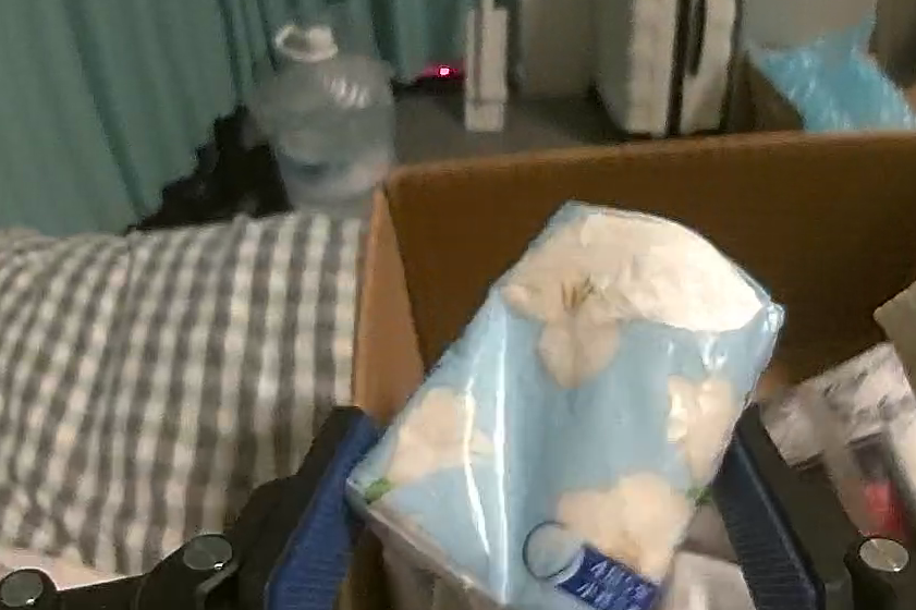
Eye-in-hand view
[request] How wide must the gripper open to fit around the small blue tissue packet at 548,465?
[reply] The small blue tissue packet at 548,465 measures 45 millimetres across.
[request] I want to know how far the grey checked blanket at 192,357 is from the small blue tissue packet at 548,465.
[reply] From the grey checked blanket at 192,357 to the small blue tissue packet at 548,465 it is 256 millimetres.
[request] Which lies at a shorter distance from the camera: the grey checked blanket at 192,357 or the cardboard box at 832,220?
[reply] Looking at the grey checked blanket at 192,357 and the cardboard box at 832,220, what sits nearer the lens is the cardboard box.
